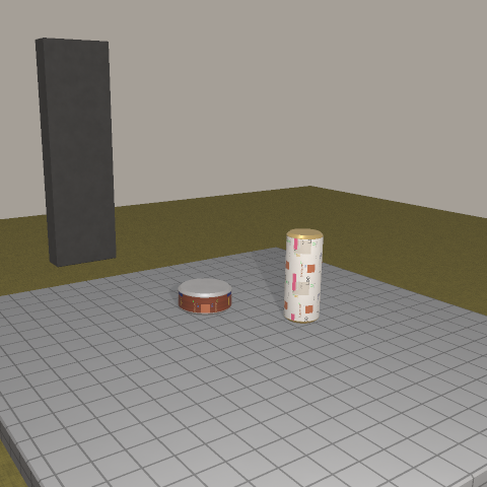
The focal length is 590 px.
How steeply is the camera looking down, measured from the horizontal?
14 degrees
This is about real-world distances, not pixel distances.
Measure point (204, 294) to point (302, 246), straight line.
16.8 centimetres
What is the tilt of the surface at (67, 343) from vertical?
90 degrees
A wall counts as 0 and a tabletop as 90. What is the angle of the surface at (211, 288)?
89 degrees
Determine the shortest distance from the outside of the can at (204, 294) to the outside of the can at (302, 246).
8.5 centimetres
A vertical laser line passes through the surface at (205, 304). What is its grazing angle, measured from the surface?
0 degrees
